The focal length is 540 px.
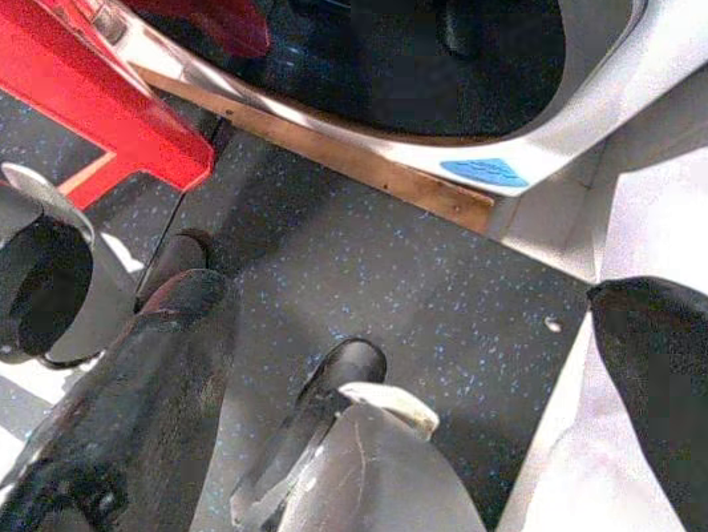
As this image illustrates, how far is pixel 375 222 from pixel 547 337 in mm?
236

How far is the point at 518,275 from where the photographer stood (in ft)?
2.05

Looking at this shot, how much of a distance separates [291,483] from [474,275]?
433 mm

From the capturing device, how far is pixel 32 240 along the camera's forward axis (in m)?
0.25

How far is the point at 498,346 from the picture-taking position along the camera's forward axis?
0.62 m

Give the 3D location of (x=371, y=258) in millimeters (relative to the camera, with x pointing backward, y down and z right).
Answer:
(-635, -9, 20)

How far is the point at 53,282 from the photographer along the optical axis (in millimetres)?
265

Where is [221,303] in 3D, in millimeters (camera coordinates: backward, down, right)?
(-86, 6, -22)

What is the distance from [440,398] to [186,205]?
14.99 inches

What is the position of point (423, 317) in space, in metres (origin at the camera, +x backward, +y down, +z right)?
(-0.626, 0.059, 0.079)

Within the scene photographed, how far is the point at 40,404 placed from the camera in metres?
0.64

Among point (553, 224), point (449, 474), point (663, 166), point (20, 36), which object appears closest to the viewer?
point (449, 474)

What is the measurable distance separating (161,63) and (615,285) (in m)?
0.84

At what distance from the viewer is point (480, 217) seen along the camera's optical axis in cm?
71.0

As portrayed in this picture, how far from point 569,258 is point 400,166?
0.28m

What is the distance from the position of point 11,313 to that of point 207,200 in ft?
1.37

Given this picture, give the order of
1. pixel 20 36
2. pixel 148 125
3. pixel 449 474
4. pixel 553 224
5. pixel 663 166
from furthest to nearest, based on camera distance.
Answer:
pixel 553 224
pixel 148 125
pixel 20 36
pixel 663 166
pixel 449 474

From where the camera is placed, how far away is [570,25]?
0.26 metres

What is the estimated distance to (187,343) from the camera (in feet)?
0.23

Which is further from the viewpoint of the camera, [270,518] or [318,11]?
[318,11]

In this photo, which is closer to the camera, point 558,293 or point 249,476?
point 249,476

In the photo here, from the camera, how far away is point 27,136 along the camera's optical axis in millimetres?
670

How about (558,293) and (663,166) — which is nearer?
(663,166)
